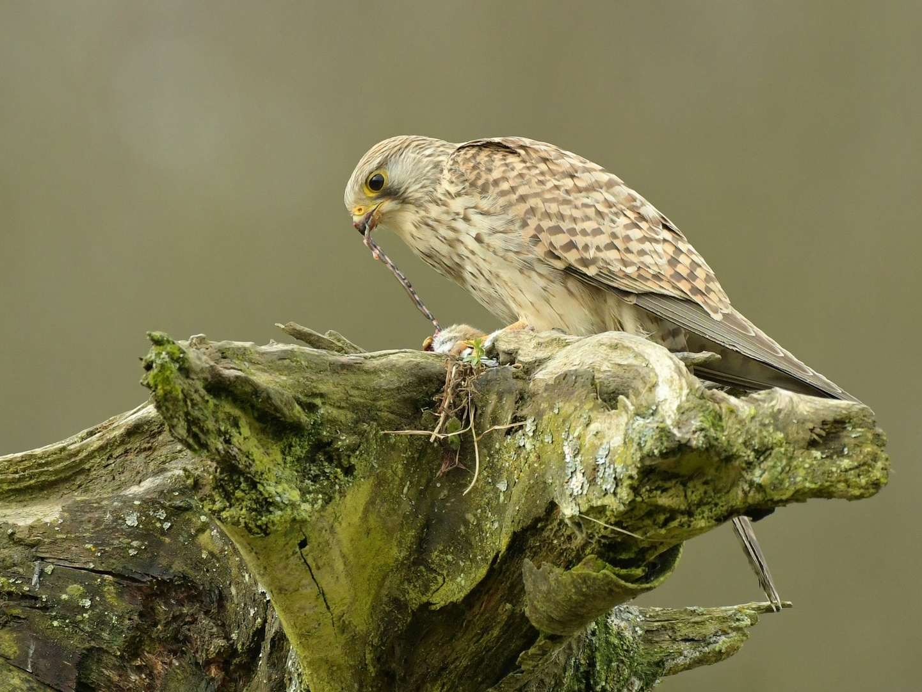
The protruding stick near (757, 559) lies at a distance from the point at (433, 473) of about 22 cm.
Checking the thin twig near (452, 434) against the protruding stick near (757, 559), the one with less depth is the thin twig.
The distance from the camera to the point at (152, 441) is 63 cm.
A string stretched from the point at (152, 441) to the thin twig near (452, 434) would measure 16 cm.
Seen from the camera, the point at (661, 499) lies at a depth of 47 cm.
